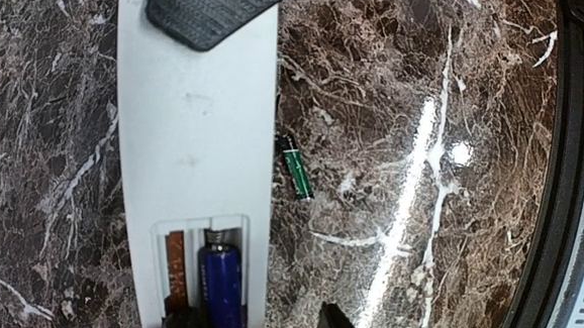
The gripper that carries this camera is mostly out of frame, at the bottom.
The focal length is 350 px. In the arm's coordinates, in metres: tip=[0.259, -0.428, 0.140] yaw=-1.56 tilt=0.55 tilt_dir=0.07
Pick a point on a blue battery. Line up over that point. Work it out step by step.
Blue battery: pixel (218, 257)
Going straight down, the gripper lands at: (260, 320)
Offset right in the picture ~ -0.010 m
Offset up in the picture ~ 0.023 m
Picture right, in the arm's axes = (cos(yaw), sin(yaw)) = (cos(-1.56), sin(-1.56)) = (0.011, -1.000)
Picture up, in the arm's axes = (-sin(yaw), cos(yaw)) = (1.000, 0.011)
Move = offset right * picture right + offset up * picture up = -0.010 * (0.011, -1.000) + 0.023 * (1.000, 0.011) = (0.023, 0.010) m
Target = tip + move = (0.259, -0.428) + (0.023, 0.010) = (0.282, -0.418) m
Length of the move = sqrt(0.023**2 + 0.010**2) = 0.025 m
Lined up before moving (within 0.02 m)? 0.025 >= 0.02, so no
